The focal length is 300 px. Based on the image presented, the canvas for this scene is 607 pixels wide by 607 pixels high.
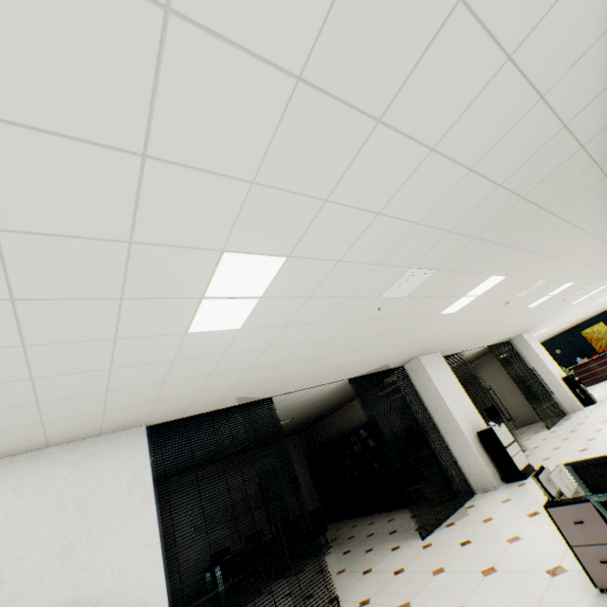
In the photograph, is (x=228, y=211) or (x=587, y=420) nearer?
(x=228, y=211)

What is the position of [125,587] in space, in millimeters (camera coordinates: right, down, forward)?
(-1855, 2963, 3166)

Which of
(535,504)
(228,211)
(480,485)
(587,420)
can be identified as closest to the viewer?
(228,211)

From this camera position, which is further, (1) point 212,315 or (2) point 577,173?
(2) point 577,173

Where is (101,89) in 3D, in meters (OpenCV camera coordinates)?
(-0.68, -0.73, 1.03)

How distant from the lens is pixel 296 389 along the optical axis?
5.64 metres

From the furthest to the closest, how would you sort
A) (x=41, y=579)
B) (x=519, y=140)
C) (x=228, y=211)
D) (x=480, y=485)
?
1. (x=480, y=485)
2. (x=41, y=579)
3. (x=519, y=140)
4. (x=228, y=211)

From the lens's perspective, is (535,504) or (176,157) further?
(535,504)

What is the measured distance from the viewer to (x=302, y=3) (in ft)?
3.40

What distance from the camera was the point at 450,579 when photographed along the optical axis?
366 centimetres

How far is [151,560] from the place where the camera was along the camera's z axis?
11.1 feet

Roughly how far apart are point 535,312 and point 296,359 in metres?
7.99

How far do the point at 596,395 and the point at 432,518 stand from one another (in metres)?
10.7

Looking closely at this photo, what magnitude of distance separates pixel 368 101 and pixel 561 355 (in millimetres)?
24424

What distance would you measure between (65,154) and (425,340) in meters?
6.34

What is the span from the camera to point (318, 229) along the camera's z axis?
205cm

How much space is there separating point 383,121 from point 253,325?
6.44ft

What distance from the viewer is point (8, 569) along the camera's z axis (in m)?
2.87

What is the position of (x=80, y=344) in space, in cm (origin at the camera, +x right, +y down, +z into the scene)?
(-158, 29, 214)

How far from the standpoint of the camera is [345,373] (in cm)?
605

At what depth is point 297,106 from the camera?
1320 mm

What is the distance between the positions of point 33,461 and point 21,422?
3.28 feet

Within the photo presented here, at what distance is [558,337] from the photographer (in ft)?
63.7
